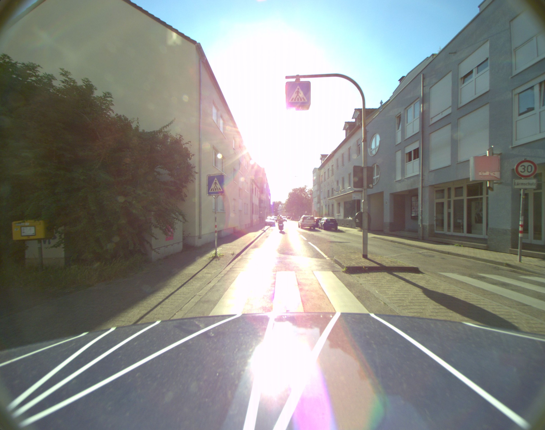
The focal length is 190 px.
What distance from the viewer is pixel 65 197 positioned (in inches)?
173

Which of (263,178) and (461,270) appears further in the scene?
(263,178)

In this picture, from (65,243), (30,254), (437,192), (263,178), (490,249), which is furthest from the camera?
(263,178)

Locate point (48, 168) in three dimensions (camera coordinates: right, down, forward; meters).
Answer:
(-5.26, -1.14, 4.47)

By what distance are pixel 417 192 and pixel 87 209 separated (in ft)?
52.6

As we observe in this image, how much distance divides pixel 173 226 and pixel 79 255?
7.49 ft

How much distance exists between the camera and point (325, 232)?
2217cm

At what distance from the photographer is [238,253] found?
343 inches

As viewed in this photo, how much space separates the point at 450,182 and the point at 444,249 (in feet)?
15.2

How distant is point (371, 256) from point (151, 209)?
1222cm

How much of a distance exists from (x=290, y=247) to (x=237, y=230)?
5847 millimetres

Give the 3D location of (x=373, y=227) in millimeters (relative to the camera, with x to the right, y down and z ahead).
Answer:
(10290, 1111, 19614)

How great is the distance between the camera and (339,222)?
2753 cm

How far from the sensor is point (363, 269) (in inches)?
243

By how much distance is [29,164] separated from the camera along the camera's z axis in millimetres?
4001

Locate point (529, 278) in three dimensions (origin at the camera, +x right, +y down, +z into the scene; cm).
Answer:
(925, 223, 690)

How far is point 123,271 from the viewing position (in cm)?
516

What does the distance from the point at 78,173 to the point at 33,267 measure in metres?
2.92

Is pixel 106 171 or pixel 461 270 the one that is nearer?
pixel 106 171

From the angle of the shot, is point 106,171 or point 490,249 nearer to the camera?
point 106,171

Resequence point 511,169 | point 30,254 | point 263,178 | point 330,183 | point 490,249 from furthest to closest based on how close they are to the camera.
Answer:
point 263,178
point 330,183
point 490,249
point 511,169
point 30,254

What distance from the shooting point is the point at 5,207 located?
4.94 metres

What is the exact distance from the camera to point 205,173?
10.3 meters
